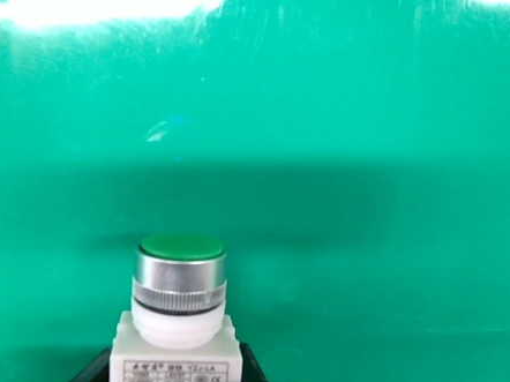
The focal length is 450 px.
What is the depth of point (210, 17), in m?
0.14
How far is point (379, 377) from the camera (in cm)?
17.2
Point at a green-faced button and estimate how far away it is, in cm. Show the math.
Location: (173, 247)
Edges: (141, 247), (223, 247)
Span in pixels = 223 - 141 = 82 px
Real span ≈ 2.3 cm
Depth = focal length · real span / span in pixels = 450 · 2.3 / 82 = 12.6 cm
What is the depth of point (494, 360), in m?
0.17
